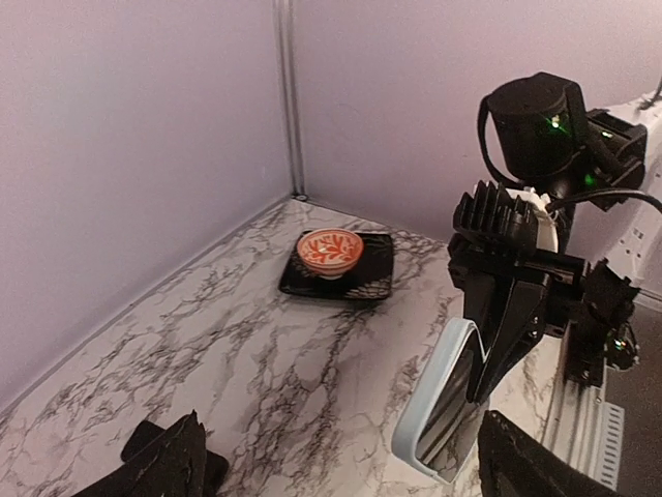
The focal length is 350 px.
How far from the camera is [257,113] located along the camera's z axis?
772 millimetres

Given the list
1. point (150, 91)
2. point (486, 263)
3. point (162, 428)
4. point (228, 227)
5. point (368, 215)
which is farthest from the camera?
point (368, 215)

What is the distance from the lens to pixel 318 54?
2.411 ft

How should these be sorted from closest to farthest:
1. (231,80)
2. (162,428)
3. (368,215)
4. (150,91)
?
(162,428) → (150,91) → (231,80) → (368,215)

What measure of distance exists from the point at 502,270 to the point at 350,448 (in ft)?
0.992

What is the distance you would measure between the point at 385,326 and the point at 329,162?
1.651ft

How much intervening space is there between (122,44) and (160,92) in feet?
0.409

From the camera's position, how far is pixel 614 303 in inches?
15.13

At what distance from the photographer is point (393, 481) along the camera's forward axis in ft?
1.129

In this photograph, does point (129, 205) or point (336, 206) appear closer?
point (129, 205)

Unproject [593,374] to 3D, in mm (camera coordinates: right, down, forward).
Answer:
(395, 184, 419)

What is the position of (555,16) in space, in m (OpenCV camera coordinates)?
(0.380, -0.416, 0.426)

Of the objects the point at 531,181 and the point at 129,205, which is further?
the point at 129,205

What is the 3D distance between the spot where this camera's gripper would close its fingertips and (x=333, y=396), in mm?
380

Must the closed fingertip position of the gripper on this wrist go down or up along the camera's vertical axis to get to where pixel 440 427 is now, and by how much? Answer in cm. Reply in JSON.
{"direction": "down", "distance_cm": 3.3}

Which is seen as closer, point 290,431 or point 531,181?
point 531,181

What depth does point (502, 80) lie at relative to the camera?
0.550 metres

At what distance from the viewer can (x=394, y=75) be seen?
0.668m

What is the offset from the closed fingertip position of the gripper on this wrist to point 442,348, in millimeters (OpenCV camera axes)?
(47, -10, 59)

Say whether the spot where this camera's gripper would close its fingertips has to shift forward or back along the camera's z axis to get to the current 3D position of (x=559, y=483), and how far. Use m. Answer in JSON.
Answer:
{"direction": "back", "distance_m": 0.041}

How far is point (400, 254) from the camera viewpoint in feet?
2.274

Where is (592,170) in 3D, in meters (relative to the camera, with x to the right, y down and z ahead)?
(0.201, -0.067, 0.220)

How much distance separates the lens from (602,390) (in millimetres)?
398

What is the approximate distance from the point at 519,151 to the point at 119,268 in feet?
2.190

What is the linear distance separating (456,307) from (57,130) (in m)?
0.728

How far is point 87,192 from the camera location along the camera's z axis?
490mm

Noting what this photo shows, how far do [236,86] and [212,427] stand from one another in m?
0.669
